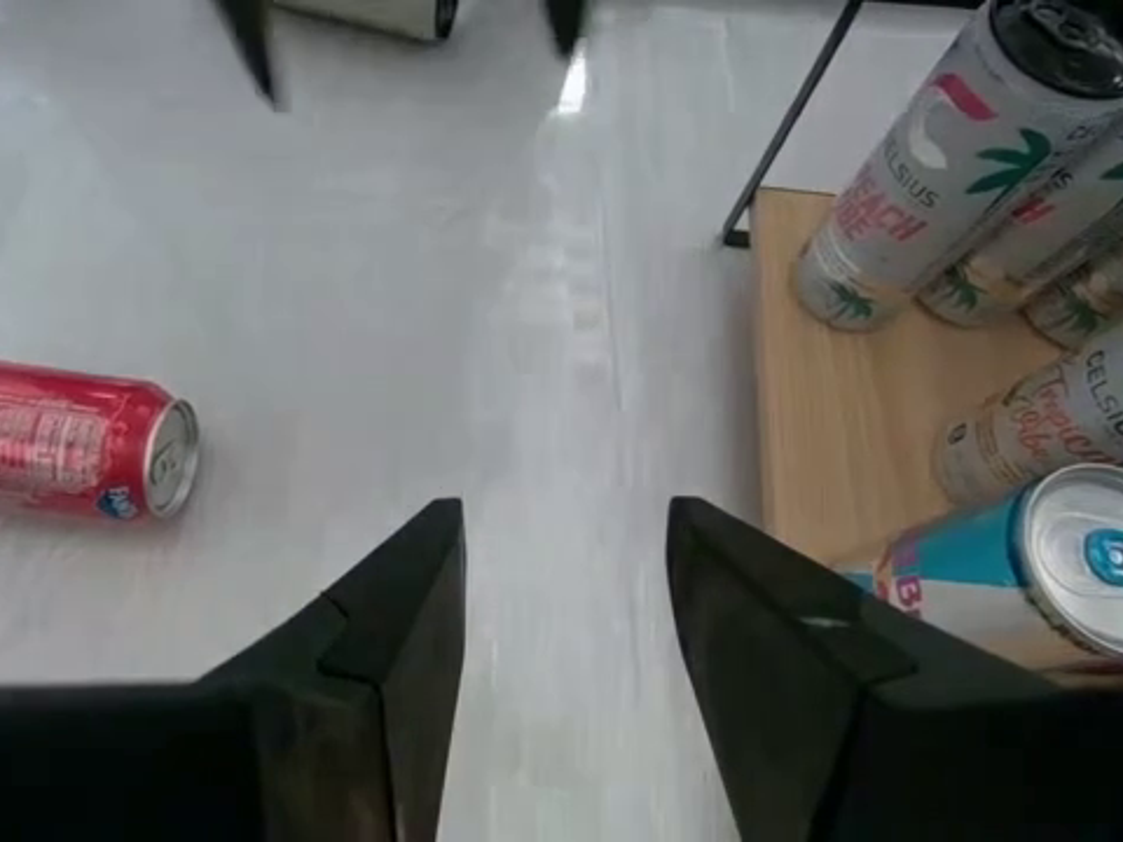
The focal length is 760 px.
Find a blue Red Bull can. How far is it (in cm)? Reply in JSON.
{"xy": [1063, 576], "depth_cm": 20.3}
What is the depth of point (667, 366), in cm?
42.0
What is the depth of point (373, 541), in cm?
37.1
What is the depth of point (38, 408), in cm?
31.2
